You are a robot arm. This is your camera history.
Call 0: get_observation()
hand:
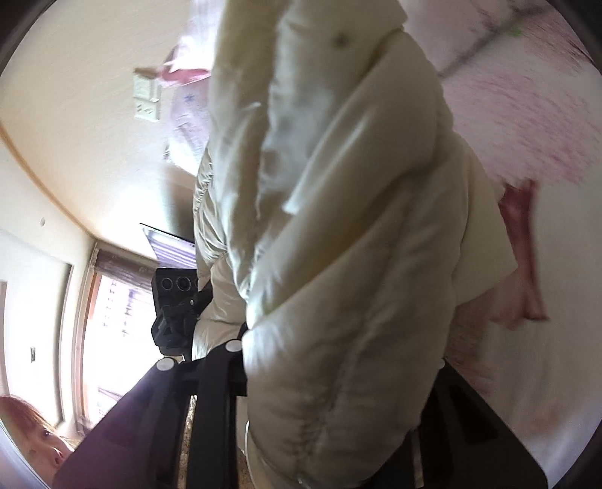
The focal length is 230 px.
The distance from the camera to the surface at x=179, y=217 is 1.1 m.
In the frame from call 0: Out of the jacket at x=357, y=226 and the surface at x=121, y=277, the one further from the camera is the surface at x=121, y=277.
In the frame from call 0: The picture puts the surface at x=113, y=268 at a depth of 2.3 m.
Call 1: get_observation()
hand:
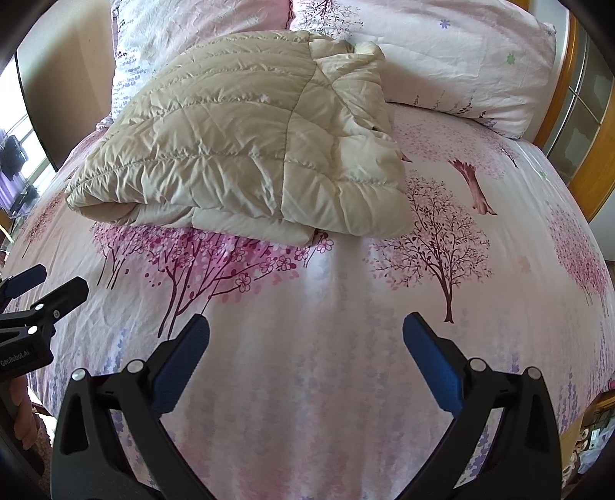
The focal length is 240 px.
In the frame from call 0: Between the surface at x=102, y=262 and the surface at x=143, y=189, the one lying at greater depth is the surface at x=102, y=262.
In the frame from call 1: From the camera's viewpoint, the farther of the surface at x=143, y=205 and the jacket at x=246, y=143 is the surface at x=143, y=205.
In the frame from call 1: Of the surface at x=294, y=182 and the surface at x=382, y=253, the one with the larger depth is the surface at x=382, y=253.
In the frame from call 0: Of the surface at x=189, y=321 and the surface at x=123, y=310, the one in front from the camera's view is the surface at x=189, y=321.
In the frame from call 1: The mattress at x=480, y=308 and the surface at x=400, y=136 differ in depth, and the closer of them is the mattress at x=480, y=308.
